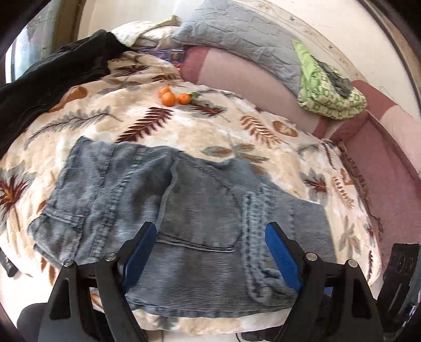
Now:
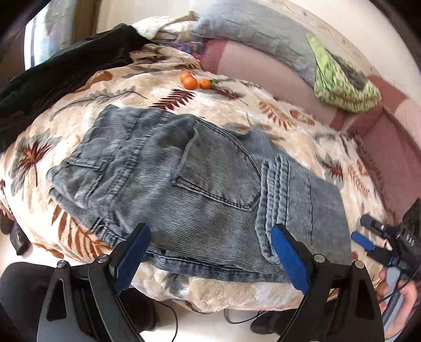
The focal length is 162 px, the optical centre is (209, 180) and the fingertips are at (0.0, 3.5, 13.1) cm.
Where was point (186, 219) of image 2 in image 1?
[170, 276]
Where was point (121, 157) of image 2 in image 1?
[97, 212]
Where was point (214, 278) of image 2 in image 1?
[201, 316]
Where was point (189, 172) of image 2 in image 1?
[169, 226]
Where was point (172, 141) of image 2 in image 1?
[148, 189]
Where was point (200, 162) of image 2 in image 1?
[179, 211]
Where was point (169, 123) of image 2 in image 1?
[144, 166]
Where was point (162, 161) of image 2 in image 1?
[140, 216]
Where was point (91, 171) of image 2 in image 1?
[70, 229]
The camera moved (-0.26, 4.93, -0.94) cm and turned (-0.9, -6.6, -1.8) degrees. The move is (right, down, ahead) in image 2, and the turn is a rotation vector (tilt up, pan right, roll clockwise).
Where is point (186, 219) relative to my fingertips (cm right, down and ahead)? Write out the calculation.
Same point in image 1: (170, 276)
Lens distortion: too large to triangulate
Depth ≈ 13.9 cm
Right of the camera = (x - centre x) · depth / focal length = (186 - 209) · 13.9 / 162 = -2.0 cm
Down from the camera = (y - centre y) · depth / focal length = (219 - 180) · 13.9 / 162 = 3.3 cm
Offset = (right, down, depth) - fingertips = (-2.0, 3.3, 13.9) - (0.0, 3.5, 13.1) = (-2.0, -0.2, 0.8) cm
Between the fingers? maybe
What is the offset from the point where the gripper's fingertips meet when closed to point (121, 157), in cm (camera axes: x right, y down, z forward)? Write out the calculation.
Same point in image 1: (97, 212)
Lens distortion: too large to triangulate
Depth ≈ 15.2 cm
Right of the camera ≈ -9.4 cm
Down from the camera ≈ -2.5 cm
Offset = (right, down, depth) - fingertips = (-9.4, -2.5, 15.2) - (0.0, 3.5, 13.1) = (-9.4, -6.0, 2.1) cm
Between the fingers? no
